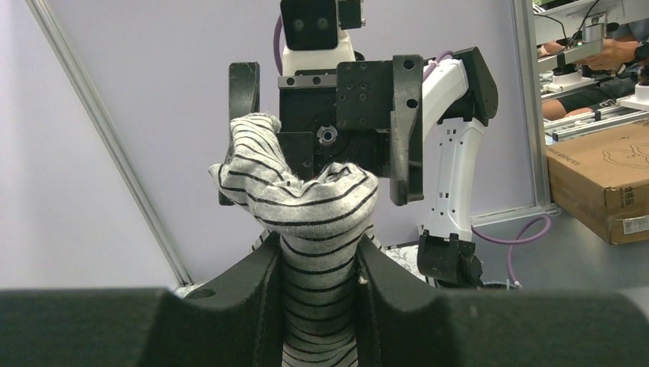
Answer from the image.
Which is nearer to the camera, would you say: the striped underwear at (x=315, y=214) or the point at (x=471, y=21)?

the striped underwear at (x=315, y=214)

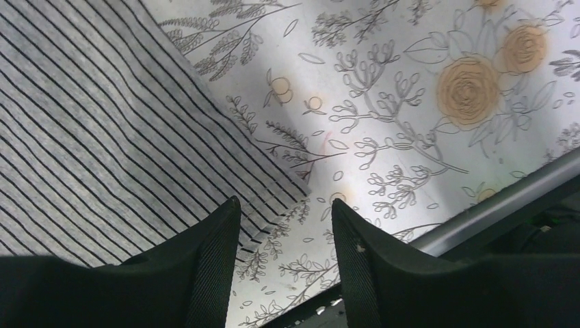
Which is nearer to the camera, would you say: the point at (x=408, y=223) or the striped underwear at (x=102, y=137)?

the striped underwear at (x=102, y=137)

